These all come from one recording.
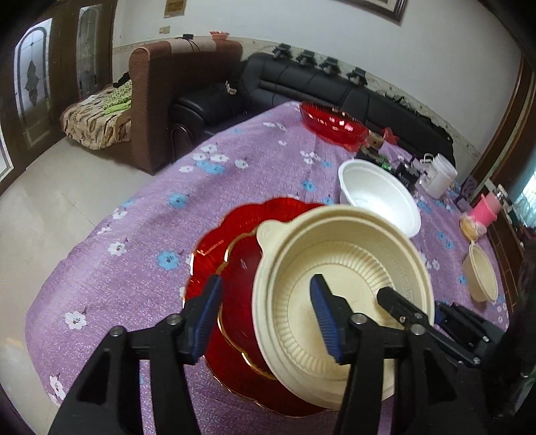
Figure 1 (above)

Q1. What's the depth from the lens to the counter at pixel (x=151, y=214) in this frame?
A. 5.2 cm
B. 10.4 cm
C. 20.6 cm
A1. C.

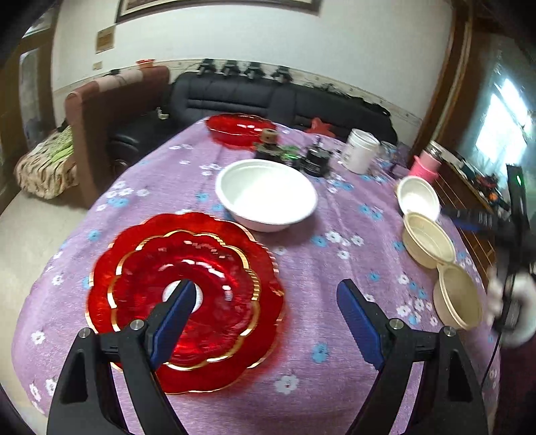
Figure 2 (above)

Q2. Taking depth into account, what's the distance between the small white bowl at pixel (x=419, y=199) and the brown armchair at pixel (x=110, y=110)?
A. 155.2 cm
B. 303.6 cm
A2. A.

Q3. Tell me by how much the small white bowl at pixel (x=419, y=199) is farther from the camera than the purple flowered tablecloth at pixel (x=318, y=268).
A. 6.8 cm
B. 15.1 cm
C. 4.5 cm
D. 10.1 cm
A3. B.

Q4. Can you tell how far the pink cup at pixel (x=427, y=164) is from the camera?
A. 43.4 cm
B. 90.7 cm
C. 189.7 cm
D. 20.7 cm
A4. A.

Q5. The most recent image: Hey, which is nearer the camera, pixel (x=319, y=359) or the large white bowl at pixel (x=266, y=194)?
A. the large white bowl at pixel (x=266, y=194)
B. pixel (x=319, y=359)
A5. B.

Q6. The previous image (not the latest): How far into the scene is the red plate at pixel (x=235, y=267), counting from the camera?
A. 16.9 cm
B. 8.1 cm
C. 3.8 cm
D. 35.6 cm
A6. A.

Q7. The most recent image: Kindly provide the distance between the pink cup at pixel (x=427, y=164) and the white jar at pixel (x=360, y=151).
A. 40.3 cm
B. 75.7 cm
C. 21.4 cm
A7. C.

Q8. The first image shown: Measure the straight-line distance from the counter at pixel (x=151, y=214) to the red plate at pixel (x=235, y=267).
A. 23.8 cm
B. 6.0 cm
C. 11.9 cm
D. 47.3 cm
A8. C.

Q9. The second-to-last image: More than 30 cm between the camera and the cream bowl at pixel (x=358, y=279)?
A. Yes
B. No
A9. B.

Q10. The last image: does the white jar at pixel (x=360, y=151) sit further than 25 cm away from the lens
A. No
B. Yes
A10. B.

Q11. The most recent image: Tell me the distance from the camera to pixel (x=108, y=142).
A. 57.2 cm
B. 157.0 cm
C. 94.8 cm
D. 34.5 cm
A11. C.

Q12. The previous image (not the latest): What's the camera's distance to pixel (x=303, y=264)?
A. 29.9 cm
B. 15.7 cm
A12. B.

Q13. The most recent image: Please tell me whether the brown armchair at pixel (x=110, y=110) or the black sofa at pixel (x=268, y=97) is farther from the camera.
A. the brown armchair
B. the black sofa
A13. B.

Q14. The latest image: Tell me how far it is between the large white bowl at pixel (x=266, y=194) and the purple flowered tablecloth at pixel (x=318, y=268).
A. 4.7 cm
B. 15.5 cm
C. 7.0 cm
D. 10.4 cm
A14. B.

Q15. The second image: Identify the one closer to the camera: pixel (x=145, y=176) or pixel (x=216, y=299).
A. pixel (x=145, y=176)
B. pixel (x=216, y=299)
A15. B.

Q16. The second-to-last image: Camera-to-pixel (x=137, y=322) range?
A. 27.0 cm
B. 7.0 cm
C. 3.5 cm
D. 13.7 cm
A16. D.

